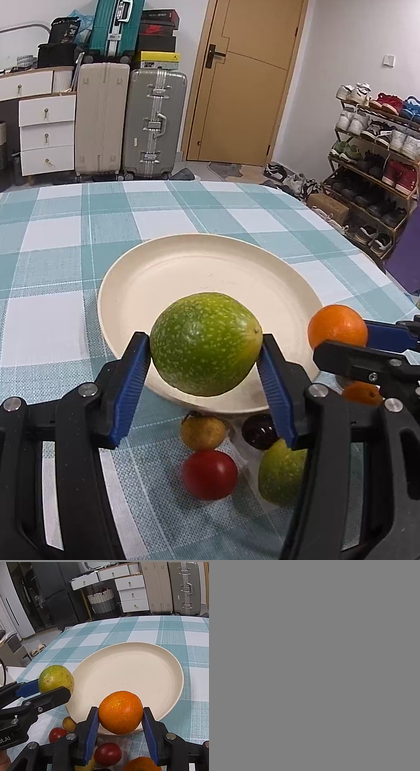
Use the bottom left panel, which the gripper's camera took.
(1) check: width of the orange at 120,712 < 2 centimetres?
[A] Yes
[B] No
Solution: B
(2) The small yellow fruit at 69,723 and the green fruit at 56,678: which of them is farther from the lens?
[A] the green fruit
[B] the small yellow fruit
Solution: B
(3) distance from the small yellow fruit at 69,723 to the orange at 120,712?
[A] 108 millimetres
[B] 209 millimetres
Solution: A
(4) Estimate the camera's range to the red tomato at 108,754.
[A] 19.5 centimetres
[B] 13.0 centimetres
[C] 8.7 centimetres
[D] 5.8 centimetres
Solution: B
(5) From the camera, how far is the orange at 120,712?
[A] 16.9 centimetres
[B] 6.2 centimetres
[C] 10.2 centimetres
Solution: C
